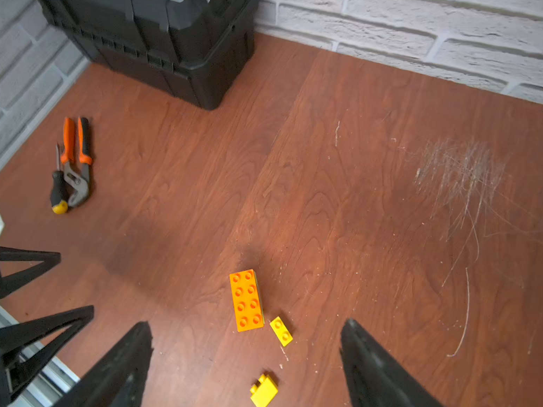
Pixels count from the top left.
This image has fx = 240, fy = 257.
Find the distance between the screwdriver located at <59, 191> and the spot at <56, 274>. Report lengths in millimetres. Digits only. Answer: 141
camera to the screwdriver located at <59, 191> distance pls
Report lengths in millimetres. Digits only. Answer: 403
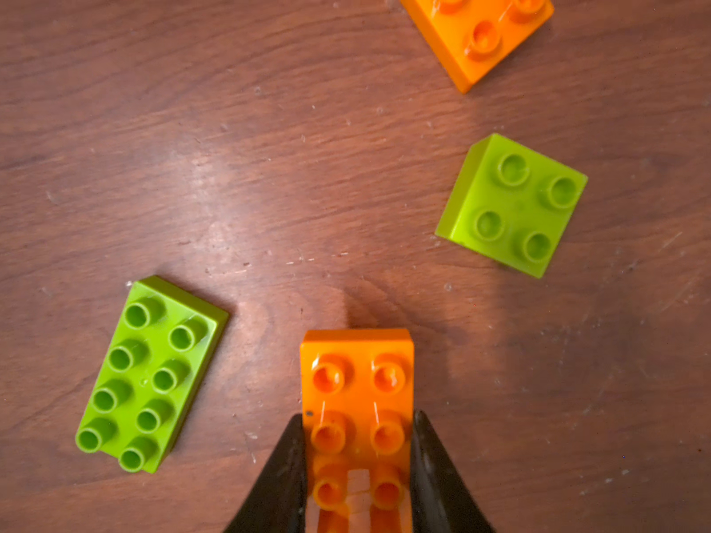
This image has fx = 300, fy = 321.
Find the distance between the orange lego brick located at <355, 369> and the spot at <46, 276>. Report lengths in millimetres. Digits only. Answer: 118
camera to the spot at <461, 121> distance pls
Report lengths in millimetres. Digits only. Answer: 101
